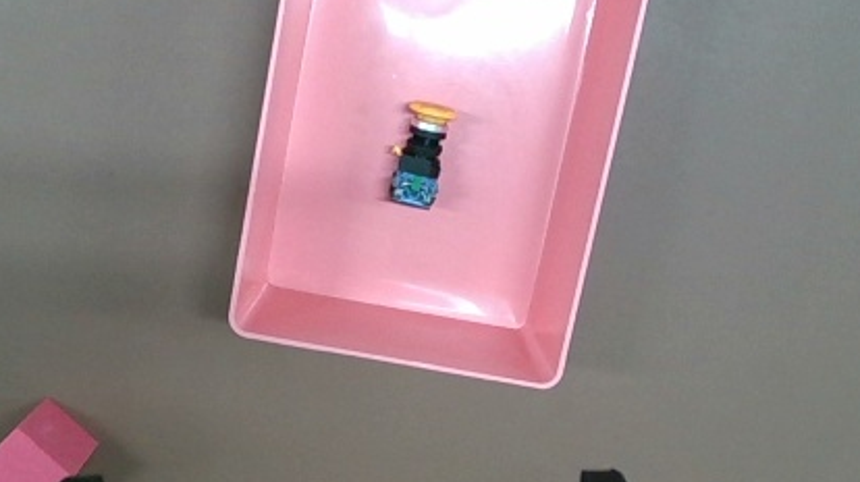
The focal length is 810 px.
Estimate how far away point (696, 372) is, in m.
0.681
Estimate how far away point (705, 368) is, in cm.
68.0
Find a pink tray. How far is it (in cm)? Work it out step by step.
Position in the image: (501, 13)
Edges: (264, 100), (608, 168)
Size in the image = sqrt((608 - 264)^2 + (168 - 100)^2) = 351 px
Real size: about 24.9 cm
Depth = focal length * real size / size in the image = 810 * 24.9 / 351 = 57.5 cm
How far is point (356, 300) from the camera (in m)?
0.670
